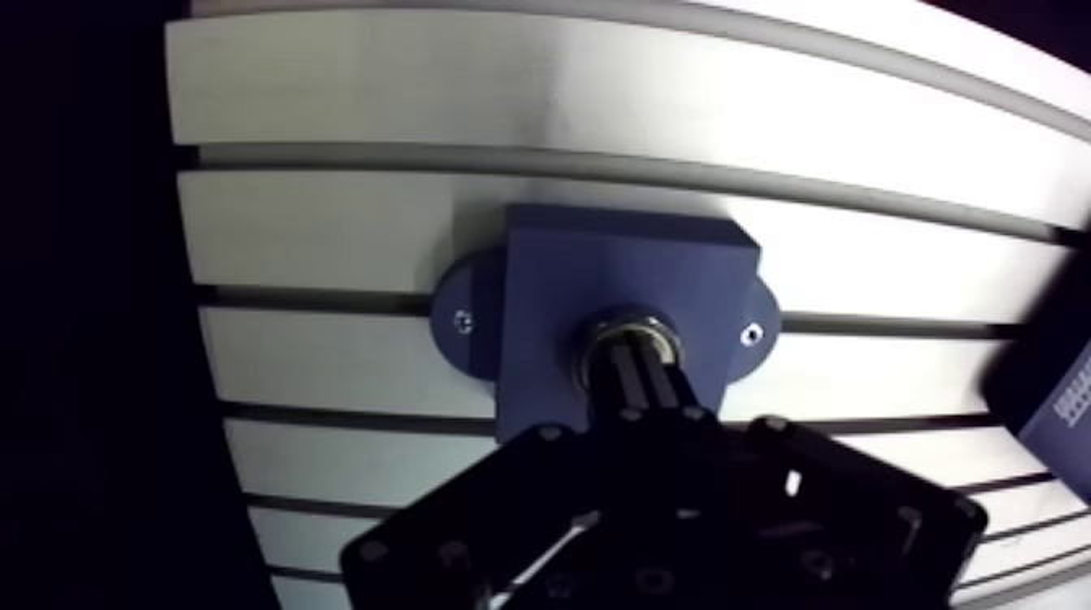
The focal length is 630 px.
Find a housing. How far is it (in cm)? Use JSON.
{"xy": [552, 278], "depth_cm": 17.7}
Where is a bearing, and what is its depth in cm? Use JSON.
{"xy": [603, 330], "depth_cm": 17.8}
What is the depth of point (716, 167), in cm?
19.6
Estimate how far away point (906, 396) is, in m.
0.23
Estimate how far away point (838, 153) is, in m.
0.18
